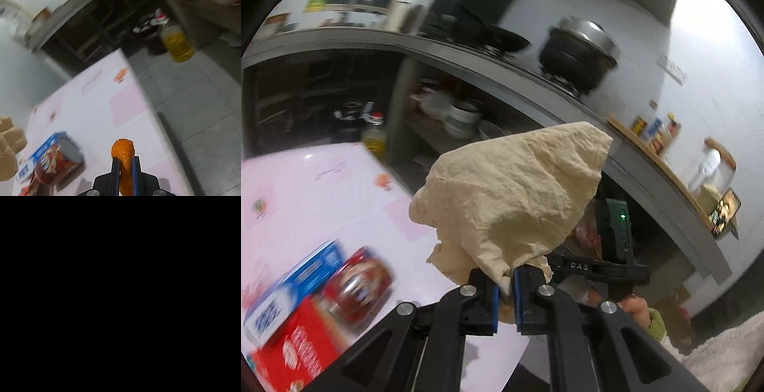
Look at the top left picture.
### is the camera less than 0.15m away from the orange peel at (125, 161)
Answer yes or no.
yes

### is the camera less than 1m away from the spot at pixel (208, 93)
Answer yes or no.
yes

### is the camera less than 0.1m away from the can at (60, 163)
Answer yes or no.
no

